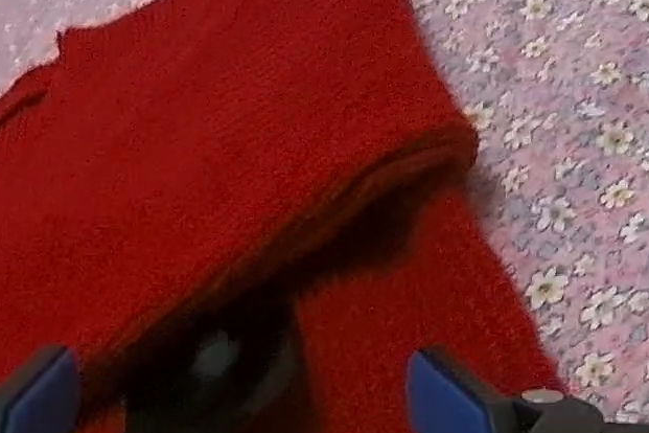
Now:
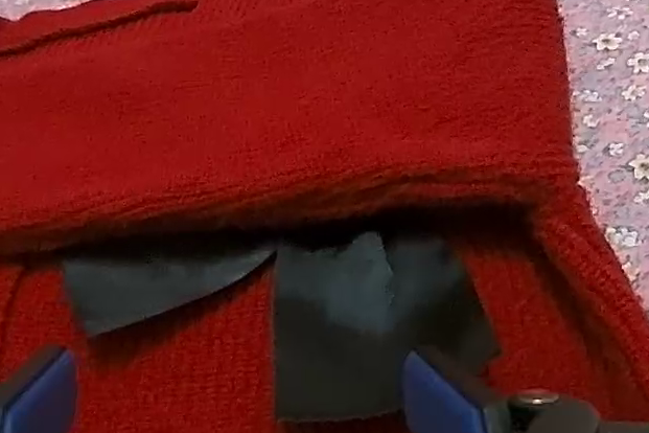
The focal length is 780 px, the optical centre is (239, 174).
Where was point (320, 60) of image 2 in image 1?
[148, 113]
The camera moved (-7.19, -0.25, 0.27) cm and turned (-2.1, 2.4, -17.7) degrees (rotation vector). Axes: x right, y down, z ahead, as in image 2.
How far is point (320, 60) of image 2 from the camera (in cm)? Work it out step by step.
In image 1: (148, 113)
Lens distortion: small
With the camera's turn undone = (148, 113) rotated by (2.1, -2.4, 17.7) degrees = (142, 54)
Disparity in x = 142 - 320 = -178 px
Pixels from centre = 142 - 239 = -97 px
Depth = (focal length × move right - pixels from centre × move ahead) / disparity = (780 × (-7.19) - (-97) × 0.27) / (-178) = (-5608.2 - (-26.19)) / (-178) = -5582.01 / (-178) = 31.4 cm
